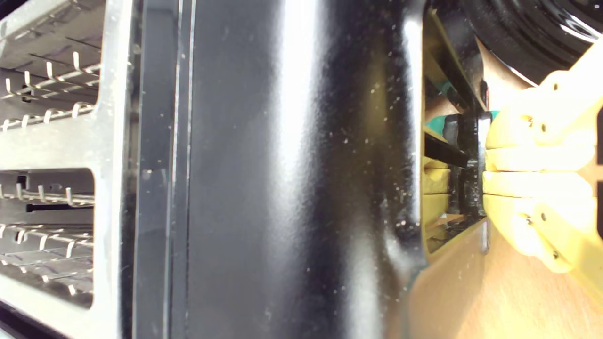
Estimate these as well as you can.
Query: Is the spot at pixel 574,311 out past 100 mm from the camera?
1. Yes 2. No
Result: 1
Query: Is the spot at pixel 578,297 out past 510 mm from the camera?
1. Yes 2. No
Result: 2
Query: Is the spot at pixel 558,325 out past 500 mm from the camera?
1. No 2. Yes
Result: 1
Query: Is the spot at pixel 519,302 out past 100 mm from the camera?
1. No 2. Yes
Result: 2
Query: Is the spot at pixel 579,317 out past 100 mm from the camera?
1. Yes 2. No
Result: 1
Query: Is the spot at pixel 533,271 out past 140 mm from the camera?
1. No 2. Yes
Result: 2
